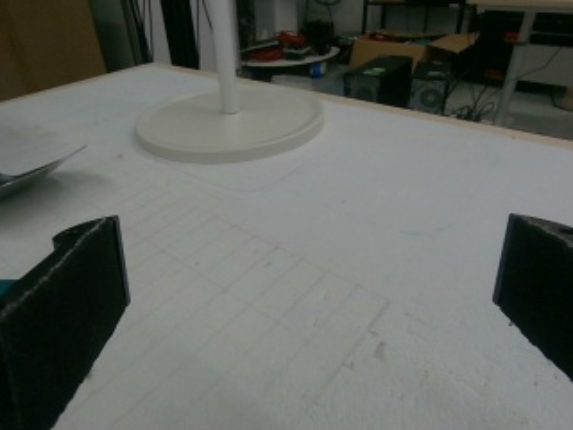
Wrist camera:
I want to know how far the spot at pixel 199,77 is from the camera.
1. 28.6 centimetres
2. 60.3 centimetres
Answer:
2
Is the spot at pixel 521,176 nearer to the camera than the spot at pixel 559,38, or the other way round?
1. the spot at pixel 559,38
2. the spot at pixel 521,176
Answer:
2
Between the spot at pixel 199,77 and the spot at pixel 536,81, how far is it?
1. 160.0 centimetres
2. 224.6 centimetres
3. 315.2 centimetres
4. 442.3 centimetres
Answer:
1
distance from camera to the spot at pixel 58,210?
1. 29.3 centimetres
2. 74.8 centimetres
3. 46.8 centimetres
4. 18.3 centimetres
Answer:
1
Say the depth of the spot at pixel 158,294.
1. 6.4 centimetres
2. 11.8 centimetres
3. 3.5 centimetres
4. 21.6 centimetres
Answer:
4
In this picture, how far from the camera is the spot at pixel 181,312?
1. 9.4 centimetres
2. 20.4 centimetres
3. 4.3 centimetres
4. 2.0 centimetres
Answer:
2
